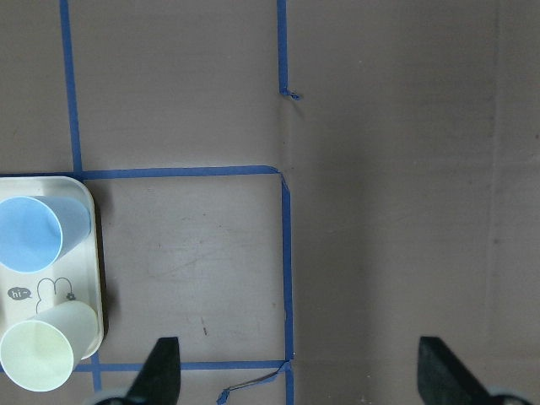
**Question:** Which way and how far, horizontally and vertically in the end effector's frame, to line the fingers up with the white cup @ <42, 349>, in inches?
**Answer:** Shift 11.0 in to the left and 5.6 in down.

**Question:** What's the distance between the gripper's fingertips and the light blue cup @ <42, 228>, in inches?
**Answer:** It's 16.0 in.

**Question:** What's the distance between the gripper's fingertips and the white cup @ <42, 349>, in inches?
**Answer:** It's 16.4 in.

